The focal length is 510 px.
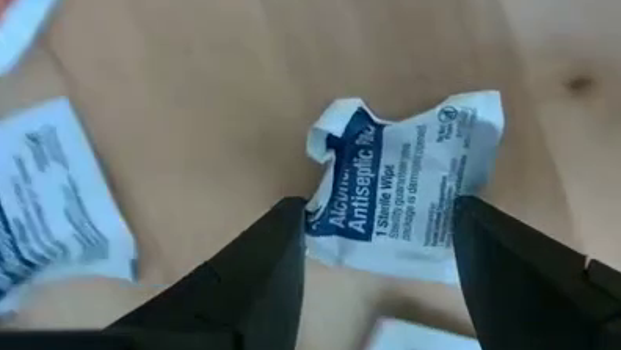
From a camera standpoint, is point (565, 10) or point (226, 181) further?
point (226, 181)

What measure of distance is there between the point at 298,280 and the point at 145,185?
0.045m

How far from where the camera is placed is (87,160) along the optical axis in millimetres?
116

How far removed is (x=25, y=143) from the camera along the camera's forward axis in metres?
0.116

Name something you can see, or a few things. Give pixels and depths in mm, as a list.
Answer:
- creased antiseptic wipe packet (400, 187): 104 mm

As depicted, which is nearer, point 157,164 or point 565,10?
point 565,10

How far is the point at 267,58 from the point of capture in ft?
0.336

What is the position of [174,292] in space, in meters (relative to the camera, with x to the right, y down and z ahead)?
(-0.017, 0.015, 0.068)

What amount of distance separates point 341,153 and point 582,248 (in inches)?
2.24

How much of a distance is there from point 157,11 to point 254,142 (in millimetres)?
33

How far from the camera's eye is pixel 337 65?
0.330 feet

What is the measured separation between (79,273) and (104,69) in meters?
0.049

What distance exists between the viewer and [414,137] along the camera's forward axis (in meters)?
0.099

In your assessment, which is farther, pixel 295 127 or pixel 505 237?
pixel 295 127

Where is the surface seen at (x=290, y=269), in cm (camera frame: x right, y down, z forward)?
(-0.3, 1.6, 8.7)

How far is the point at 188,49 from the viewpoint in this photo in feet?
0.341

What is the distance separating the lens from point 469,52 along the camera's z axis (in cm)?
9.6

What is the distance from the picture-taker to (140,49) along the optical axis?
106mm
